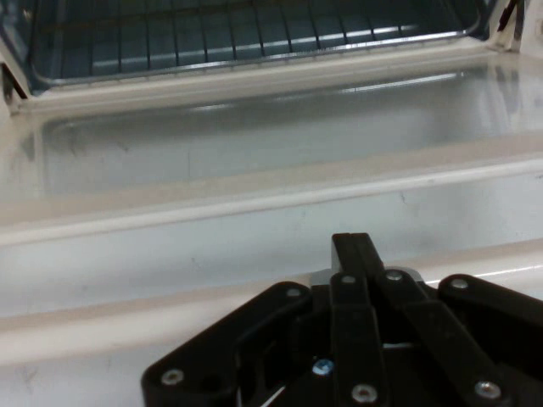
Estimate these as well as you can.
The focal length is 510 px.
> Between the spot at pixel 339,246 and the spot at pixel 420,60, which is nearer the lens?
The nearer one is the spot at pixel 339,246.
> Which one's further back, the spot at pixel 395,285 or the spot at pixel 484,55?
I think the spot at pixel 484,55.
> Tell me how far into the scene the spot at pixel 458,337 sits, measured from the camera.
Around 11.0 cm.
> Please determine how far apart the spot at pixel 484,55 and the spot at pixel 2,47 are.
It comes to 38.3 cm.
> What's the 3D distance the spot at pixel 458,337 to the spot at pixel 420,60?
About 37.3 cm apart.
> What's the camera's distance to the spot at pixel 2,47?
About 38.1 cm.
